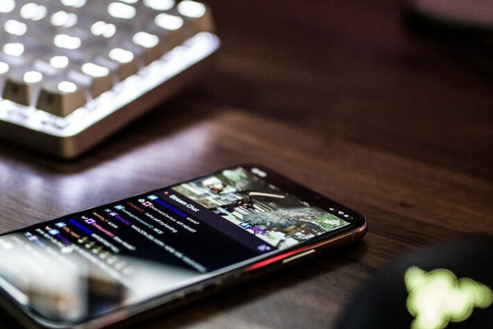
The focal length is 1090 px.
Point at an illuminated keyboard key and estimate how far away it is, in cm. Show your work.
Position in the image: (62, 98)
Edge pixels: (37, 101), (86, 95)
Size in the image = sqrt((86 - 37)^2 + (101 - 95)^2) = 49 px
Physical size ≈ 2.3 cm
Depth = focal length * physical size / size in the image = 1090 * 2.3 / 49 = 51.2 cm
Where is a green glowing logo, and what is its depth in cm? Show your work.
Position in the image: (441, 299)
Edge pixels: (407, 305), (491, 292)
Size in the image = sqrt((491 - 407)^2 + (305 - 292)^2) = 85 px
Physical size ≈ 2.8 cm
Depth = focal length * physical size / size in the image = 1090 * 2.8 / 85 = 35.9 cm
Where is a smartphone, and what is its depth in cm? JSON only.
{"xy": [153, 250], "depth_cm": 41.7}
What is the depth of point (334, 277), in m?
0.43
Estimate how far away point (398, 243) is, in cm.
45.9
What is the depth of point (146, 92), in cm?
55.0
